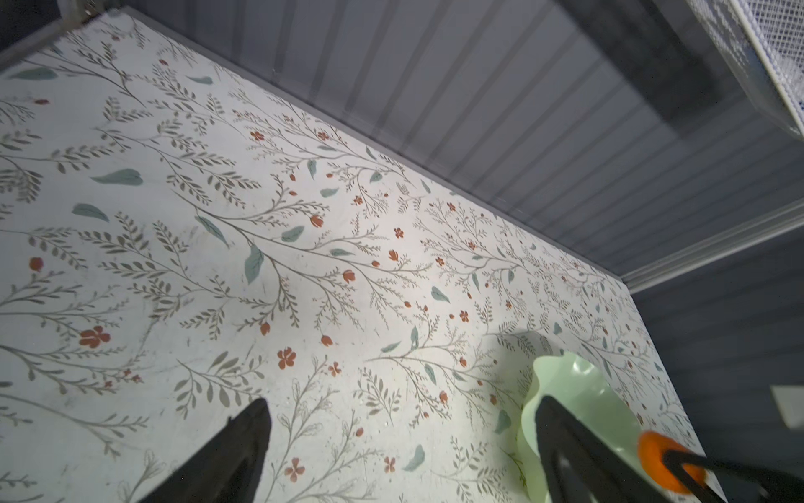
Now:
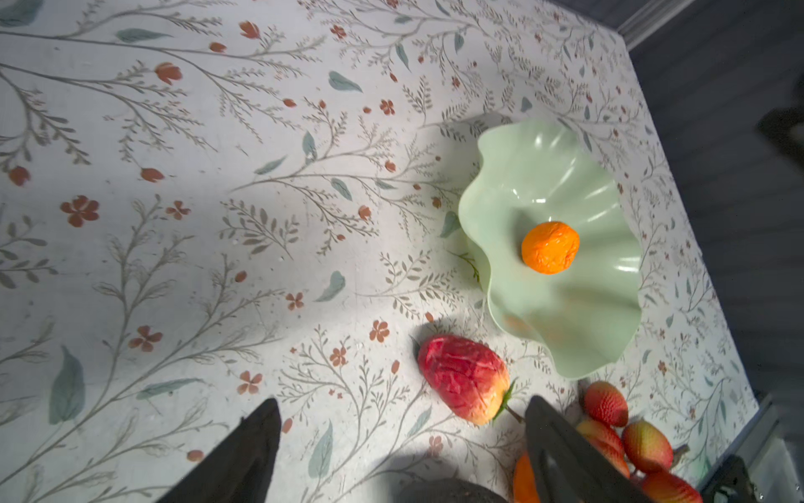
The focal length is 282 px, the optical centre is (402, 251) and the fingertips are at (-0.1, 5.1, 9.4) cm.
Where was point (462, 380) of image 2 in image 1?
out of view
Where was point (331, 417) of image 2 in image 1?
out of view
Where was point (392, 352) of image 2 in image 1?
out of view
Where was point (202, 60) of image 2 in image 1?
[367, 270]
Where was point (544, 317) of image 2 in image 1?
out of view
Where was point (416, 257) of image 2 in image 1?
[476, 448]
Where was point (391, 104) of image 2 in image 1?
[466, 314]
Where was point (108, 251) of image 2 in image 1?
[292, 391]
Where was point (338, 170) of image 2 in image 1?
[429, 358]
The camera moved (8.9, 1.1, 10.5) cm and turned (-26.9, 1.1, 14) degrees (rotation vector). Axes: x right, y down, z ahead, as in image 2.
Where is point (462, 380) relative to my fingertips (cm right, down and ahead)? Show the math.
Match in image 1: out of view, so can't triangulate
Depth by eye ≈ 20.5 cm
Right of the camera ≈ 4.3 cm
Down from the camera ≈ 8.8 cm
From the fingertips = (right, down, depth) - fingertips = (4.3, 8.8, 20.5) - (-0.1, 5.1, 9.4) = (4.4, 3.7, 11.1) cm
Between the fingers? no
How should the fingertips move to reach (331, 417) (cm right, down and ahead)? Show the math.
Match in image 1: out of view, so can't triangulate
Depth by eye ≈ 19.7 cm
Right of the camera ≈ -4.9 cm
Down from the camera ≈ 10.8 cm
From the fingertips = (right, down, depth) - fingertips = (-4.9, 10.8, 19.7) - (-0.1, 5.1, 9.4) = (-4.8, 5.7, 10.3) cm
Between the fingers? no
